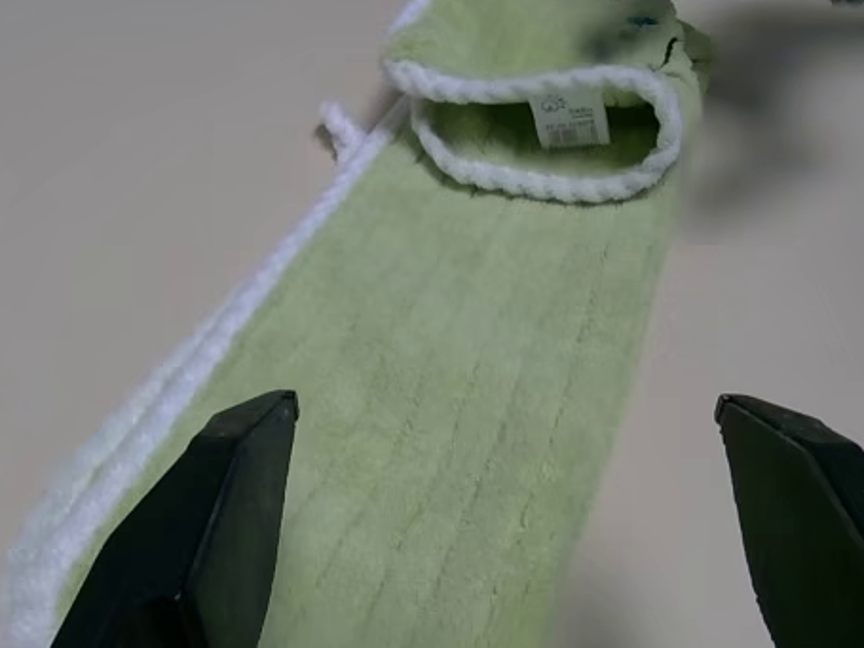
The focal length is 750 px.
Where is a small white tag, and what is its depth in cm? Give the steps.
Location: (561, 114)
Edge pixels: (537, 124), (606, 115)
Span in the image = √((606 − 537)² + (124 − 115)²) = 70 px
Physical span ≈ 2.6 cm
Distance from the camera = focal length × physical span ÷ span in the image = 750 × 2.6 ÷ 70 = 27.9 cm
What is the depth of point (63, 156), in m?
0.325
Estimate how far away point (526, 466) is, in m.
0.208
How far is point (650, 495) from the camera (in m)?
0.205
